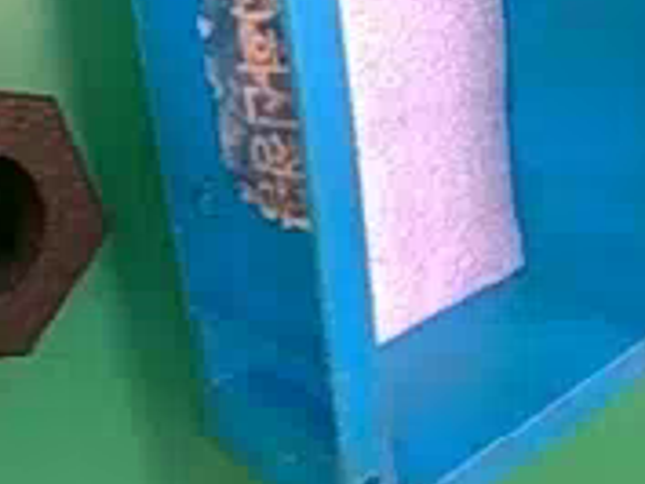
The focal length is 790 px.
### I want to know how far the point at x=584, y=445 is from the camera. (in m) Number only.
0.587

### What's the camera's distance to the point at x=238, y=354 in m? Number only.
0.324

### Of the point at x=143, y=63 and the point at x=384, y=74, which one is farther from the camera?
point at x=384, y=74

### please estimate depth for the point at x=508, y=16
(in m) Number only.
0.421

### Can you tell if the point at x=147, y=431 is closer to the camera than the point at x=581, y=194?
yep

